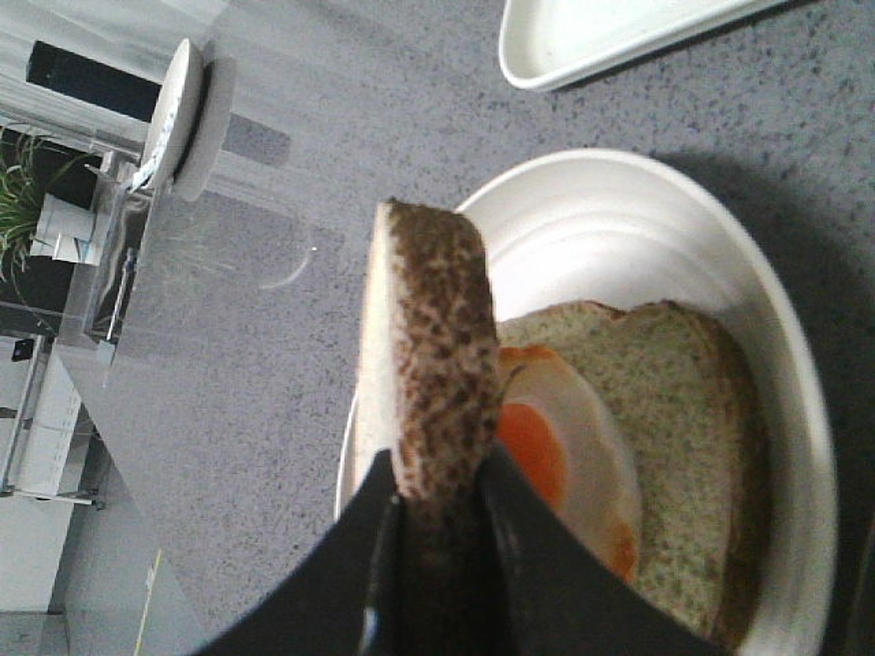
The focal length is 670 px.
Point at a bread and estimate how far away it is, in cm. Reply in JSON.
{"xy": [670, 372], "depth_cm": 16.2}
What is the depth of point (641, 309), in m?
0.175
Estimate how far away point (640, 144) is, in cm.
22.1
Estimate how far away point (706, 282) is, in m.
0.177
